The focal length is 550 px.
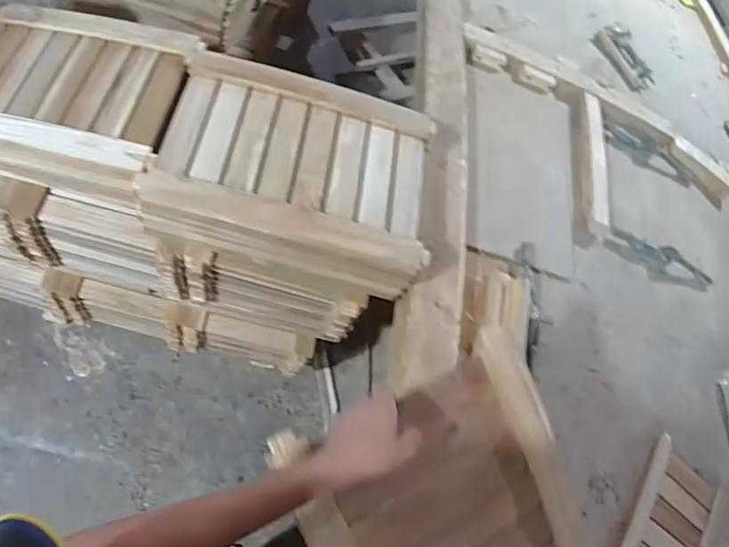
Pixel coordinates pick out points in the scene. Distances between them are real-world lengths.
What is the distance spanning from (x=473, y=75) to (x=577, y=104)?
0.28m

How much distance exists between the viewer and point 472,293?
0.97 meters

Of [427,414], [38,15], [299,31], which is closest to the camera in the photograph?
[427,414]

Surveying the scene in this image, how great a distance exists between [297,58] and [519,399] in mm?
1682

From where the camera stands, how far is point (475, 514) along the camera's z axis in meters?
0.56

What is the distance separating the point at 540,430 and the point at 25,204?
80.6 cm

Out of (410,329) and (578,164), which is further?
(578,164)

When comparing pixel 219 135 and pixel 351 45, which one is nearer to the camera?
pixel 219 135

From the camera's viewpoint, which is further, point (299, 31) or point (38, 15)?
point (299, 31)

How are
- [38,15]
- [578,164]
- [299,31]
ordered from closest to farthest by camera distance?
[38,15] < [578,164] < [299,31]

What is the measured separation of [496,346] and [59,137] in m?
0.66

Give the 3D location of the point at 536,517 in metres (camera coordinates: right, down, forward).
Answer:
(0.212, 0.279, 0.577)

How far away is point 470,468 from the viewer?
0.57 meters

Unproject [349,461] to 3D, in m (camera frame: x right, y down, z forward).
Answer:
(-0.009, 0.164, 0.463)

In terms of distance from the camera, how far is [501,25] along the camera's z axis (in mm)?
1300

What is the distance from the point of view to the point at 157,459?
1.31 m

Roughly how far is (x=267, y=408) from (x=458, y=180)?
2.706 feet

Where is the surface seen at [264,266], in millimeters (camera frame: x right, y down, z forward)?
(-154, -11, 842)

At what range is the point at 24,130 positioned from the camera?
67.9cm

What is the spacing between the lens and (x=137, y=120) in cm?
75.8

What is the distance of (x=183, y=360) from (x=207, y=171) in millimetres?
811

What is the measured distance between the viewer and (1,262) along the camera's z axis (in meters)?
1.04

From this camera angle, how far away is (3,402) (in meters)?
1.21
